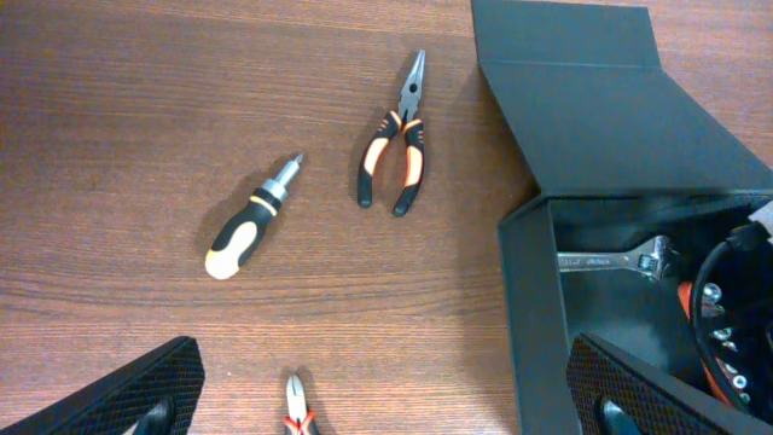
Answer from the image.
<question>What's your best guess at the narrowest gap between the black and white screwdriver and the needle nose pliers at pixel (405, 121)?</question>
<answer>0.046 metres</answer>
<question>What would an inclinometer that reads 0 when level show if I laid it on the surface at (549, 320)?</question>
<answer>87 deg</answer>
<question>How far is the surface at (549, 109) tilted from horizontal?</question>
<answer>27 deg</answer>
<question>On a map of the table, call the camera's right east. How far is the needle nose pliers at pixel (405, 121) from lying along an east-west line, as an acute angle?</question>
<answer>73 deg</answer>
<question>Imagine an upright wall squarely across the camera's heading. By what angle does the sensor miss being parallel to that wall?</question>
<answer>74 deg</answer>
